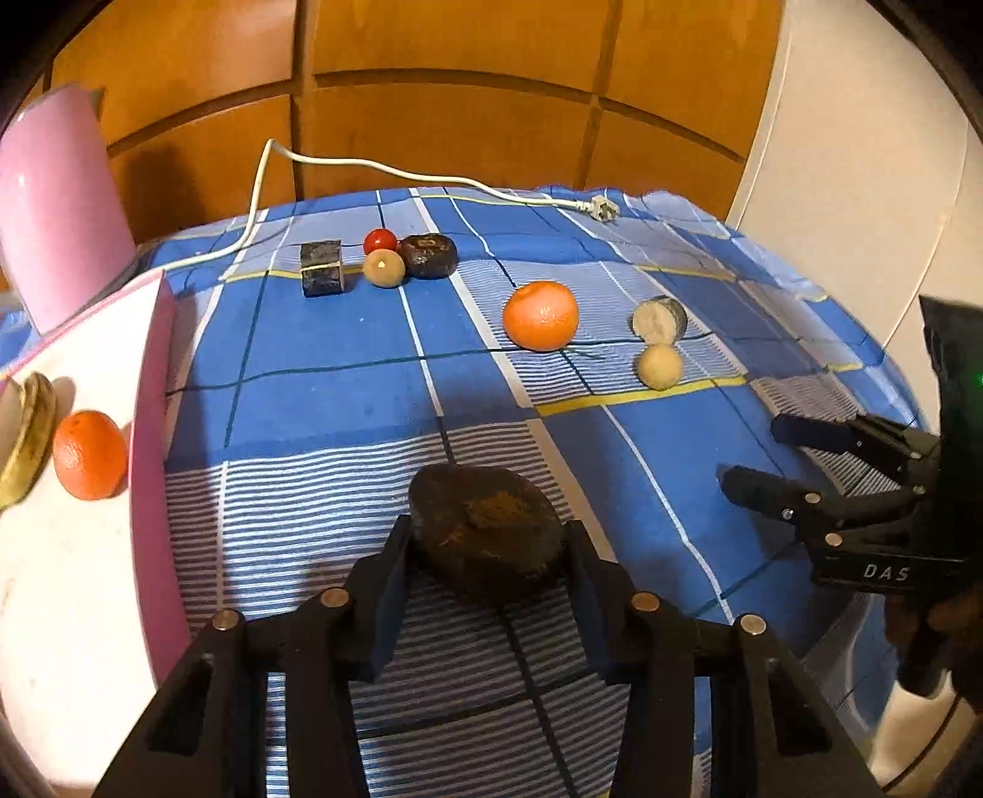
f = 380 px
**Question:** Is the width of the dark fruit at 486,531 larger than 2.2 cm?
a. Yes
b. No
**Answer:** a.

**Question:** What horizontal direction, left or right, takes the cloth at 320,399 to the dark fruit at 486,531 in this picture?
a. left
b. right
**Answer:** b.

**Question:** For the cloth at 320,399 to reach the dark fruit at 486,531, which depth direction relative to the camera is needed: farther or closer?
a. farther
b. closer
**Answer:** b.

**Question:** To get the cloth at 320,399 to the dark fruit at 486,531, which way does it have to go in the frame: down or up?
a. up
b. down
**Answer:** b.

